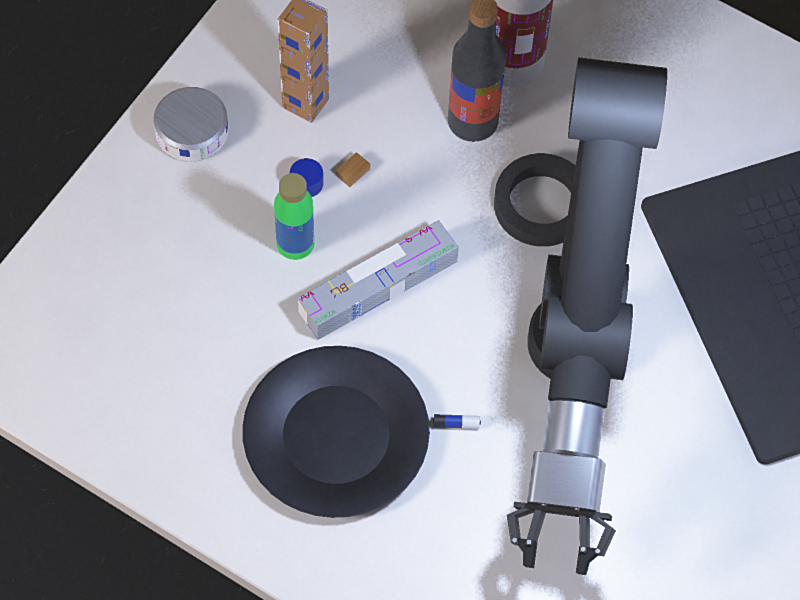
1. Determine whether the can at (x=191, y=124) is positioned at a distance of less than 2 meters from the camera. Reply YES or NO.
NO
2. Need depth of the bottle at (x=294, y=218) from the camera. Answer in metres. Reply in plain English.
The bottle at (x=294, y=218) sits about 2.38 meters away.
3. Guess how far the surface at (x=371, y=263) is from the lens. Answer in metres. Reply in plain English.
It's about 2.42 meters away.
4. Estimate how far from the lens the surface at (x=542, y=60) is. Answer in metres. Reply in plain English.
The surface at (x=542, y=60) sits about 2.56 meters away.
